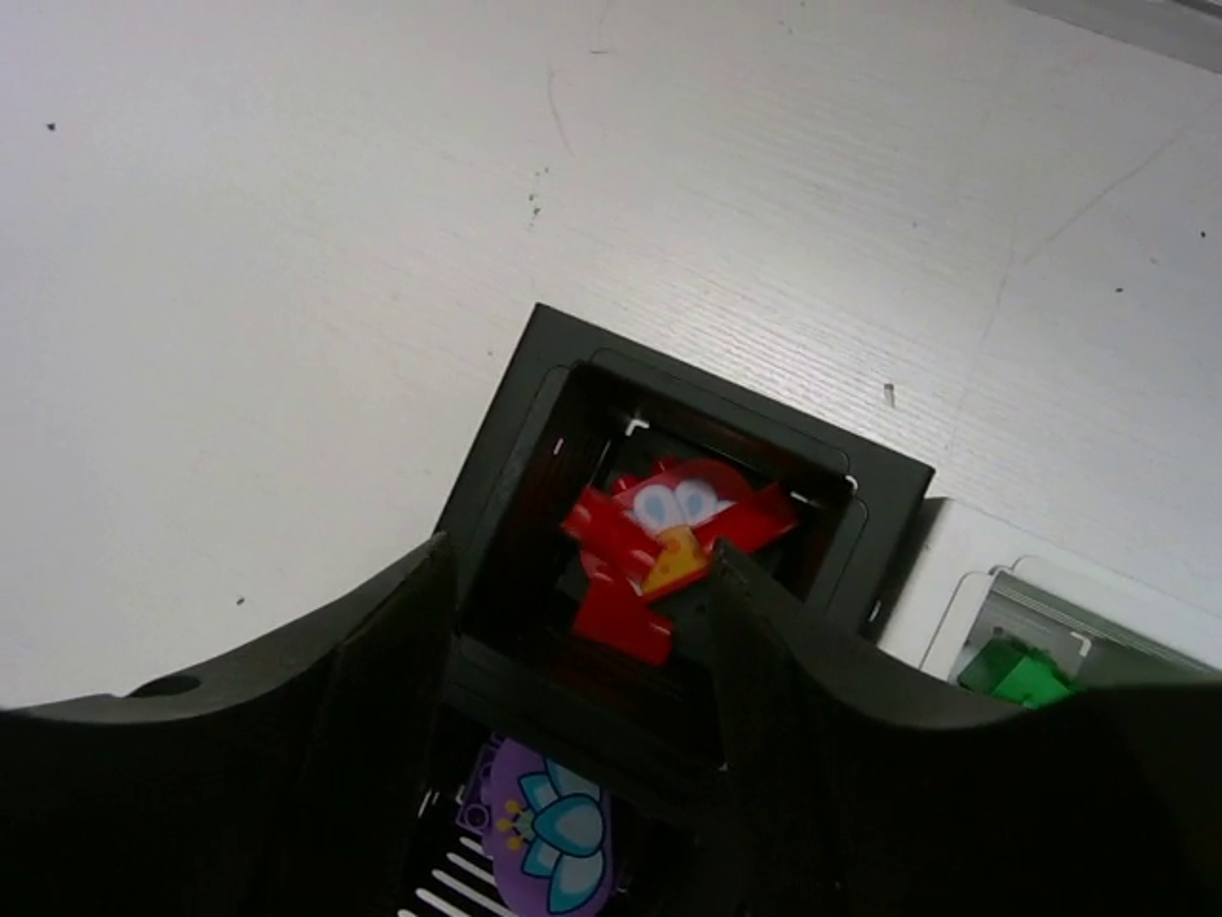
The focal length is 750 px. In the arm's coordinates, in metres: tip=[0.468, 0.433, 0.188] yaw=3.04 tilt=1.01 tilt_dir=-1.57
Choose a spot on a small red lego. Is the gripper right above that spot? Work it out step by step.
Small red lego: pixel (646, 539)
Where the gripper would land: (645, 553)
Gap right in the image ~ 0.000 m
Gap up in the image ~ 0.005 m
Image right, in the arm's axes = (cos(yaw), sin(yaw)) = (cos(3.04), sin(3.04)) = (-0.995, 0.101)
Image up, in the arm's axes = (-sin(yaw), cos(yaw)) = (-0.101, -0.995)
Move = gap right * image right + gap up * image up = 0.000 * (-0.995, 0.101) + 0.005 * (-0.101, -0.995) = (-0.001, -0.005) m
Goal = tip + move = (0.468, 0.433) + (-0.001, -0.005) = (0.467, 0.428) m
Distance to move = sqrt((-0.001)**2 + (-0.005)**2) = 0.005 m
Lined up (within 0.02 m)? 0.005 < 0.02, so yes
